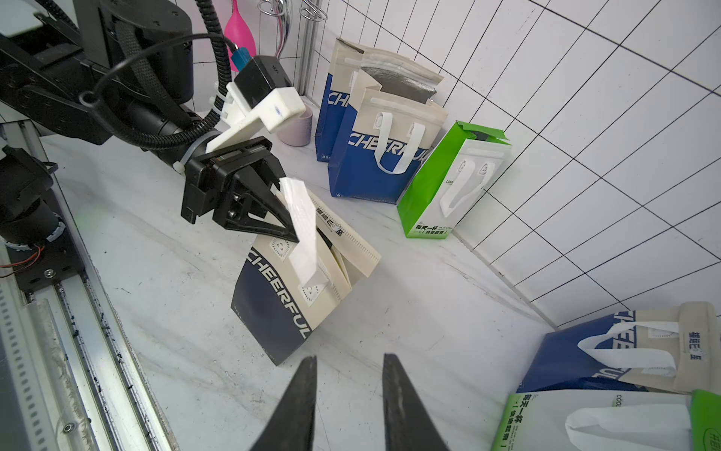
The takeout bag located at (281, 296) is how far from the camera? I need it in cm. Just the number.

31.4

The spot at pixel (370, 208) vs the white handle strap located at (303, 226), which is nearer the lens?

white handle strap located at (303, 226)

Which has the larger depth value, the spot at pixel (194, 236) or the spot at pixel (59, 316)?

spot at pixel (194, 236)

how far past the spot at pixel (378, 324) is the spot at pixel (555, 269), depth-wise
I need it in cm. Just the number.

10.5

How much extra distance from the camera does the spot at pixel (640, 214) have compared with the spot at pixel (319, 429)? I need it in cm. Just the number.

9.5

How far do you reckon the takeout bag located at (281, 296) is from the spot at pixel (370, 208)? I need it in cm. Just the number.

41.4

